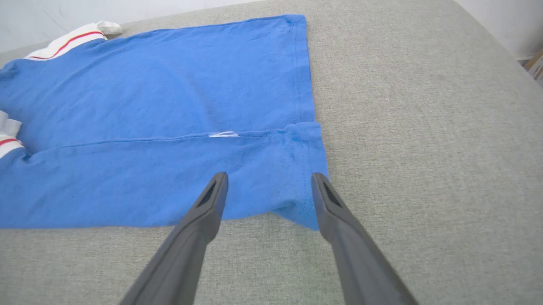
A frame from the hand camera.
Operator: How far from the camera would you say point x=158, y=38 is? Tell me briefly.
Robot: About 295 mm from the camera.
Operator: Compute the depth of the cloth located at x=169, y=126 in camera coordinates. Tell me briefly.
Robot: Estimated at 212 mm.
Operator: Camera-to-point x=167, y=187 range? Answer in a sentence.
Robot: Its depth is about 179 mm.
